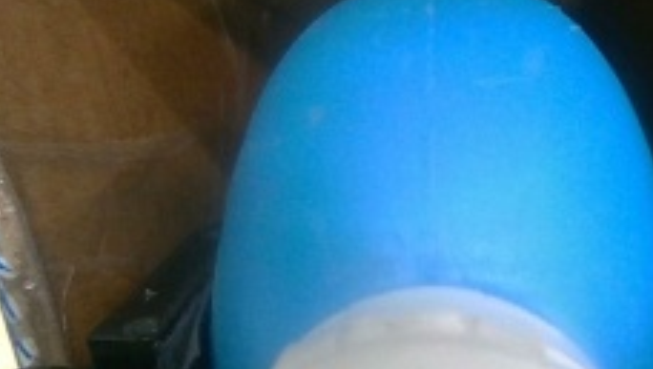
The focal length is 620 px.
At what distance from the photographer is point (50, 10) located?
86mm

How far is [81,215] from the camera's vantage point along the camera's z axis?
0.272ft

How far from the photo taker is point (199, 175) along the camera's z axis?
0.369ft

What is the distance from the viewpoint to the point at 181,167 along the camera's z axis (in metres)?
0.11

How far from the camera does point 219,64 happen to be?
130 millimetres

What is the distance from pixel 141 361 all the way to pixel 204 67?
0.07 meters

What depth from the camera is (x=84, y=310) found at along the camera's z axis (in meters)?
0.07

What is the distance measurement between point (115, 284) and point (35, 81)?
2.7cm

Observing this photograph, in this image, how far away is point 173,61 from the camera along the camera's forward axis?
11.3cm

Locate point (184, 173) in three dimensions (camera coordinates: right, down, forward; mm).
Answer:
(-23, -2, 108)

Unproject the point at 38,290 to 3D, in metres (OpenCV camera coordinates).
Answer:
(-0.032, 0.012, 0.074)

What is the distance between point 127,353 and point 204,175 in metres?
0.05

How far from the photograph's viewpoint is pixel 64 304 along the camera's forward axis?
7.0 centimetres

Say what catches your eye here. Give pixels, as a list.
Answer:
- blue-and-white plastic bottle (448, 284)
